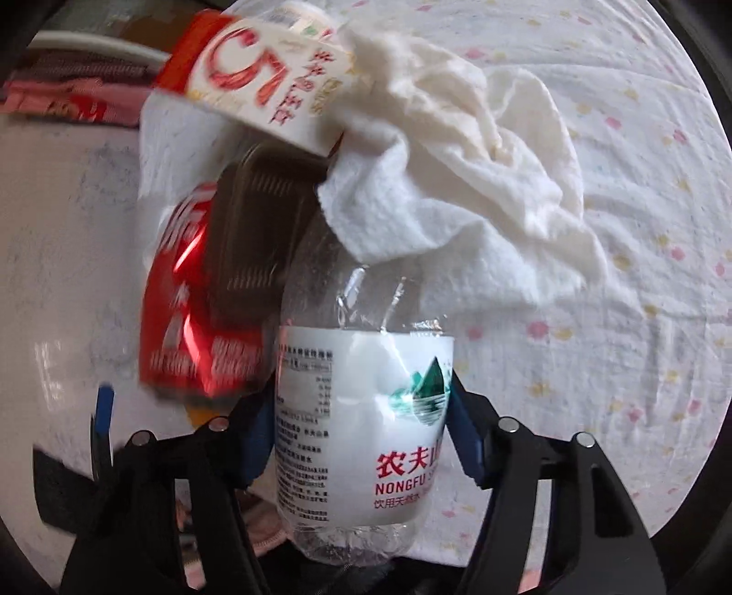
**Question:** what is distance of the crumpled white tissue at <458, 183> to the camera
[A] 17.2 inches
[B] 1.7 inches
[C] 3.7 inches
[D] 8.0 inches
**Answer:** [C]

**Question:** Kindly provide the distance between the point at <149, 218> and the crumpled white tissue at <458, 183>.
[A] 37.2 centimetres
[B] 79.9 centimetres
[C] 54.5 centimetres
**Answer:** [A]

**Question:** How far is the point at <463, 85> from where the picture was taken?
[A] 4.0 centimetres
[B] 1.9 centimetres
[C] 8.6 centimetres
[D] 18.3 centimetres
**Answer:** [C]

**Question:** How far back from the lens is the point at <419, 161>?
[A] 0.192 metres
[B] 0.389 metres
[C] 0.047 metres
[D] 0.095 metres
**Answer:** [D]

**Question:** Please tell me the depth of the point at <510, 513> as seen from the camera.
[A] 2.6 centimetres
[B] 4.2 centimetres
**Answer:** [B]

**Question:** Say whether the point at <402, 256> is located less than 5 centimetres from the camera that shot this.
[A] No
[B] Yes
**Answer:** [A]

